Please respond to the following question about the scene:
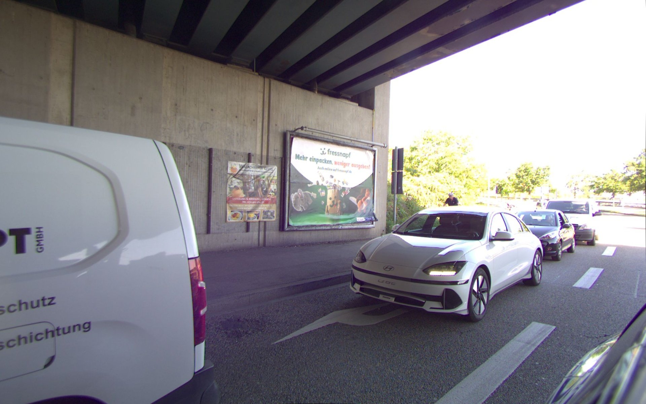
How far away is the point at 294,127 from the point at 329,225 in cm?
307

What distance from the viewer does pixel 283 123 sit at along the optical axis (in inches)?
372

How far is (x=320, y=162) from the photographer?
33.6ft

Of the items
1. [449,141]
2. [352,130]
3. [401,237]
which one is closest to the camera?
[401,237]

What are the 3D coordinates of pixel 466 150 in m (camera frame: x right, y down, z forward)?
(26.35, -8.21, 59.62)

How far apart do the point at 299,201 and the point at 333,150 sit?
202 cm

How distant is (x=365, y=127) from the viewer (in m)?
11.6

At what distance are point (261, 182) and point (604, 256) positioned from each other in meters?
10.0

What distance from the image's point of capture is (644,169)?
44171mm

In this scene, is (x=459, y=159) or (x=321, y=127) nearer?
(x=321, y=127)

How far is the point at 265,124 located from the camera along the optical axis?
9.13m

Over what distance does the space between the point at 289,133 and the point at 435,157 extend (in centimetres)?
5245

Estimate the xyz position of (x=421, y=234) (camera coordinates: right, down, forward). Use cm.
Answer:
(165, 56, 535)

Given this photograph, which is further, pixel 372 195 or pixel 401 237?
pixel 372 195

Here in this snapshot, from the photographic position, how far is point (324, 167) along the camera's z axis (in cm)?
1032

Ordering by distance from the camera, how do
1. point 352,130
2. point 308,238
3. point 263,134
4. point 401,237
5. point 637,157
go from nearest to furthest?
point 401,237, point 263,134, point 308,238, point 352,130, point 637,157

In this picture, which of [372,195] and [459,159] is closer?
[372,195]

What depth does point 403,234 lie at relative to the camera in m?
5.46

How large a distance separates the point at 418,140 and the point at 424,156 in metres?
3.24

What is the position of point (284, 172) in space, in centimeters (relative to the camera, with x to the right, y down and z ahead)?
(-96, -71, 948)

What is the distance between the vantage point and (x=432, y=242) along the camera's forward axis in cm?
481

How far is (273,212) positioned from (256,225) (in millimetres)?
559

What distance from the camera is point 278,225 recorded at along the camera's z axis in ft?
30.7
